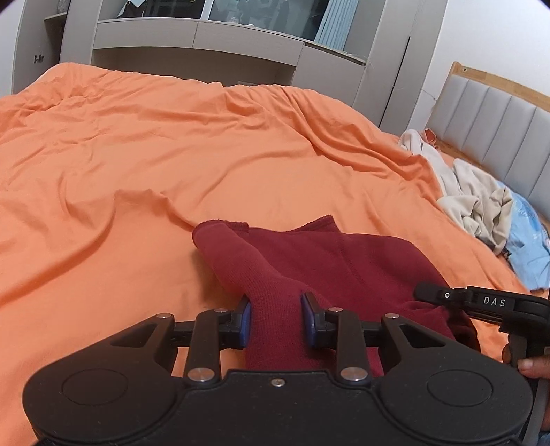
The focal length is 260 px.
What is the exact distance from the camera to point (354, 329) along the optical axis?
0.276ft

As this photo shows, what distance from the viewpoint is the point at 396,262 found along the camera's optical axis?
257 millimetres

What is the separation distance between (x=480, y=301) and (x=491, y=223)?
0.555 metres

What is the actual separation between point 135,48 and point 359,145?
1.587 m

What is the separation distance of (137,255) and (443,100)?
5.370 feet

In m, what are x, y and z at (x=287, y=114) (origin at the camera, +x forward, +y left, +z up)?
(0.740, -0.037, 0.328)

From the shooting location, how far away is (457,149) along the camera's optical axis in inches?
42.86

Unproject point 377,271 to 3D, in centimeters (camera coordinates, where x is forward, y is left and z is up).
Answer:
(25.7, -10.9, -5.0)

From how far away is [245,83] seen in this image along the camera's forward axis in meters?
1.592

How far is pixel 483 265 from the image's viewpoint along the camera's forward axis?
15.34 inches

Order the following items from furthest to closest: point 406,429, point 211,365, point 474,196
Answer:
1. point 474,196
2. point 211,365
3. point 406,429

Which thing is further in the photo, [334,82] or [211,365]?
[334,82]

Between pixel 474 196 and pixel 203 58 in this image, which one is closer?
pixel 474 196

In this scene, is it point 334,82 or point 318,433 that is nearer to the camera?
point 318,433

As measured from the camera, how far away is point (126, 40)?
111.1cm

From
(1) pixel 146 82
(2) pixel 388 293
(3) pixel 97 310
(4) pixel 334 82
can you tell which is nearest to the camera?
(3) pixel 97 310

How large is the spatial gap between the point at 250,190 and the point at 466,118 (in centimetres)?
129.6

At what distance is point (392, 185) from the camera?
0.627m

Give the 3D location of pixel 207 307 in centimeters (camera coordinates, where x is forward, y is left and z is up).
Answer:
(23.6, 6.5, -8.0)

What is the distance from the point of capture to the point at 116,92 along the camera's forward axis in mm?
720

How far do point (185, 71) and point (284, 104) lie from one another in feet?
3.759

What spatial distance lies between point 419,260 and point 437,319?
0.078 meters

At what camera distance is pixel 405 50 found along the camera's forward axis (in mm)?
1433
